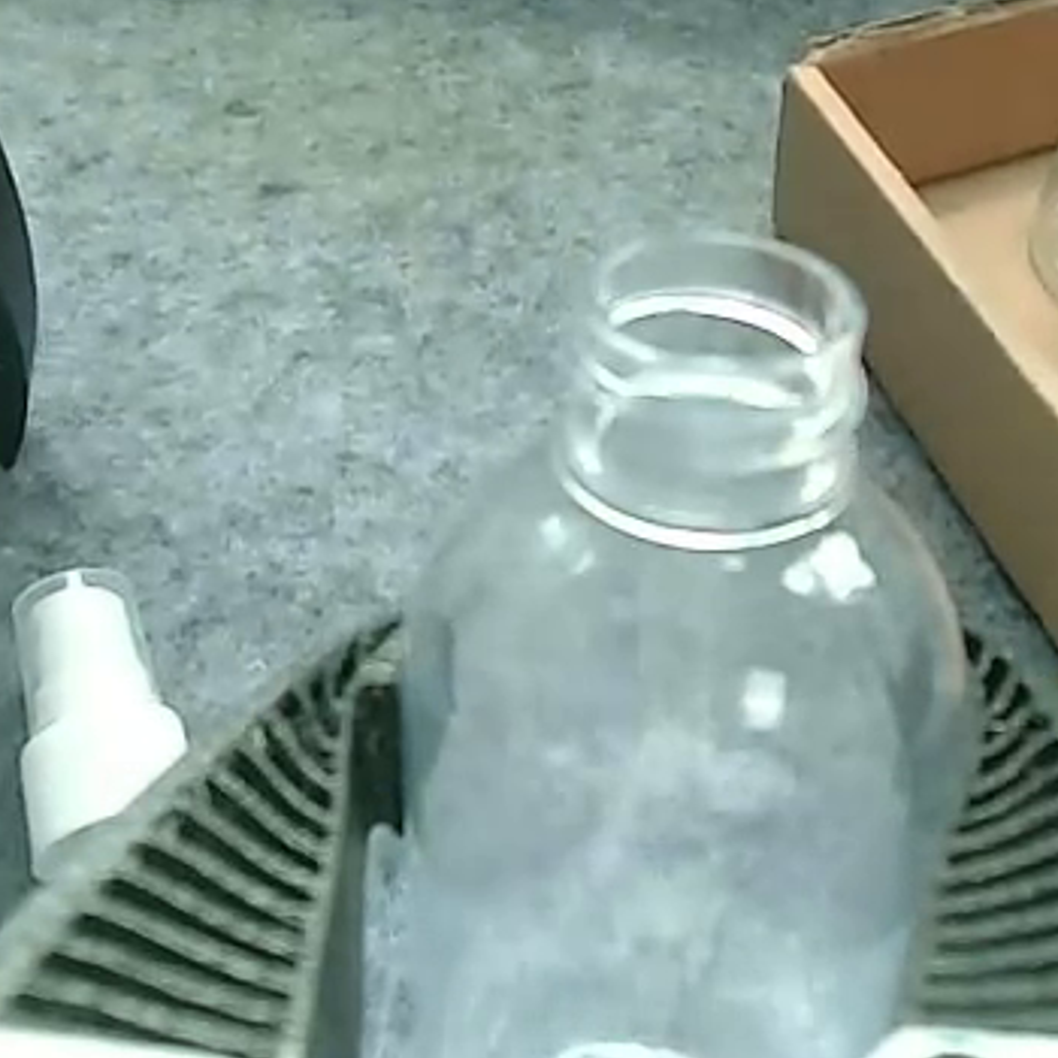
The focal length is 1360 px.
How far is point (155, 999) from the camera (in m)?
0.081
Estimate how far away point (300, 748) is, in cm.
10.3
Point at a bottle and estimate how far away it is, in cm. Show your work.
Position in the image: (687, 742)
Endpoints: (406, 671), (965, 671)
Size in pixels = 965 - 406 = 559 px
True size ~ 4.5 cm
Depth = focal length * true size / size in pixels = 1360 * 4.5 / 559 = 10.9 cm
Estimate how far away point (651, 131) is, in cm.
29.7
